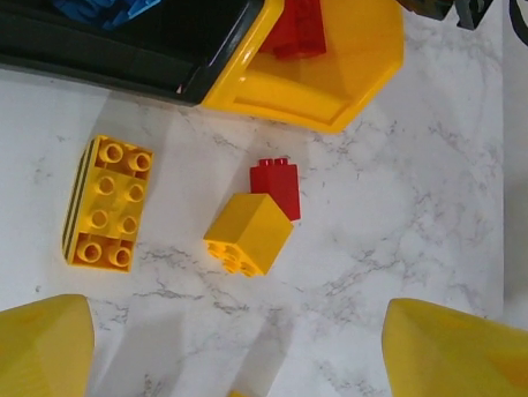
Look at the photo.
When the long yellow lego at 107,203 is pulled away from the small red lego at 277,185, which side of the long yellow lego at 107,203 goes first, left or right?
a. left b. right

a

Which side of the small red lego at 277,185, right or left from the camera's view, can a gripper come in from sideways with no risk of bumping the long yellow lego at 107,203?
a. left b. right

b

